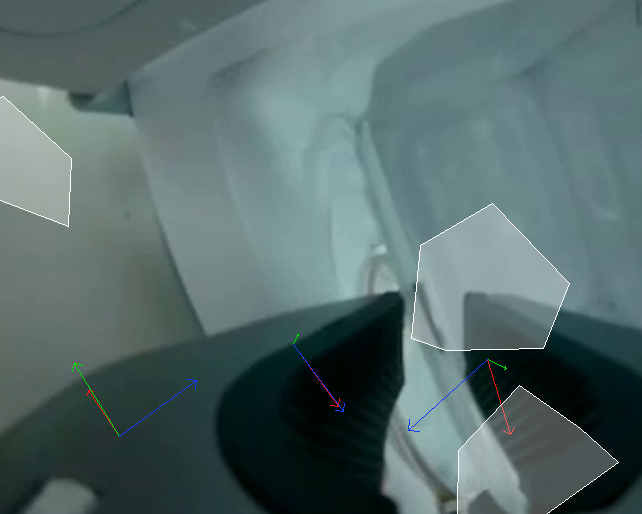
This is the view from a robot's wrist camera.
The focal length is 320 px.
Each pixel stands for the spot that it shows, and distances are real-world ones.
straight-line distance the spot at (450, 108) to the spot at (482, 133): 4.1 cm
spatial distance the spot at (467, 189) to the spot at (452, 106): 8.5 cm
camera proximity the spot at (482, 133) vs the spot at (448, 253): the spot at (482, 133)
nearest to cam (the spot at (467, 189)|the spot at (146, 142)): the spot at (146, 142)
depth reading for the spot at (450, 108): 26.4 cm
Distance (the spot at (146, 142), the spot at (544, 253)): 33.0 cm
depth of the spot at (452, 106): 26.3 cm
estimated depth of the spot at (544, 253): 27.7 cm
